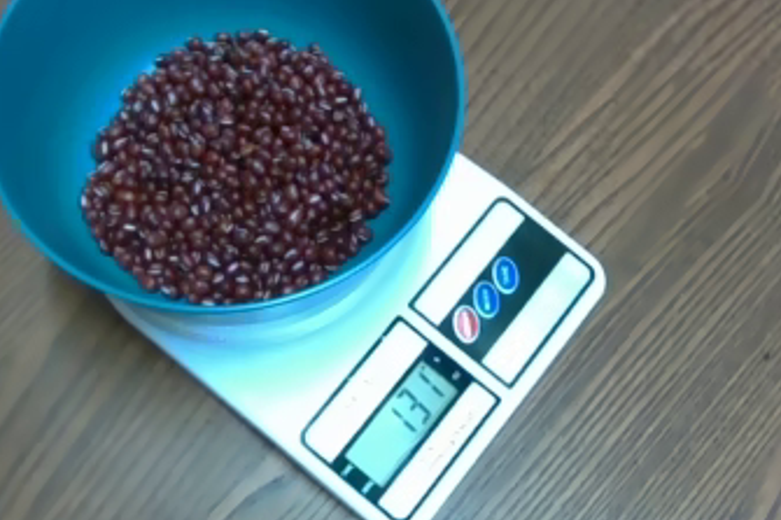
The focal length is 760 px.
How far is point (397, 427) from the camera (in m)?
0.31
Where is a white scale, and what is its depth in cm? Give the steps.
Pixel: (378, 374)
Endpoints: (257, 427), (476, 167)
Size in pixels = sqrt((476 - 257)^2 + (427 - 167)^2) = 340 px
Actual size: about 15.0 cm
Distance from the camera = focal length * actual size / size in pixels = 760 * 15.0 / 340 = 33.5 cm
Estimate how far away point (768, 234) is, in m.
0.35
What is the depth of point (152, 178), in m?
0.30
